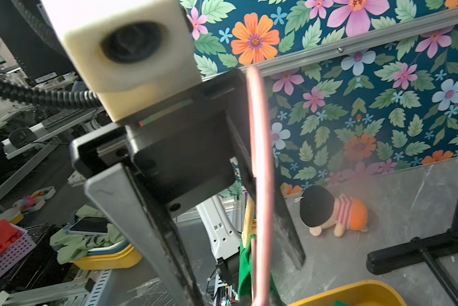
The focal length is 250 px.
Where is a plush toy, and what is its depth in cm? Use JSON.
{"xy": [325, 212], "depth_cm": 67.2}
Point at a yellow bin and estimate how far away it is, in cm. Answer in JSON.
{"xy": [128, 258], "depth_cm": 75.1}
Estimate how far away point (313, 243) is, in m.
0.687
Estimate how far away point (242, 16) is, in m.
0.606
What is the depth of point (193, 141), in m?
0.148
